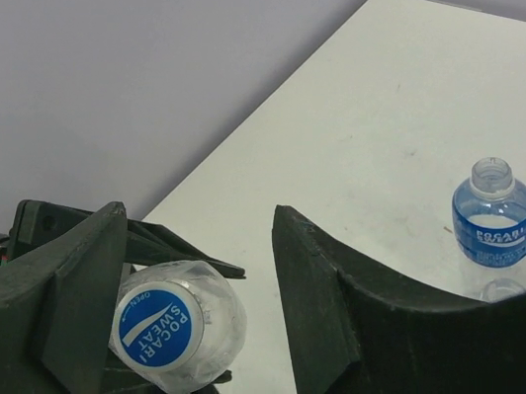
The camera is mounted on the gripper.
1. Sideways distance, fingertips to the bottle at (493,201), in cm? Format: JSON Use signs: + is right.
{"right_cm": 23.8}
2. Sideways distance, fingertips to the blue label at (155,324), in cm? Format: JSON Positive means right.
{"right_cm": -1.5}
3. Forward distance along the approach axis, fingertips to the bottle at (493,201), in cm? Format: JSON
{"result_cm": 11.2}
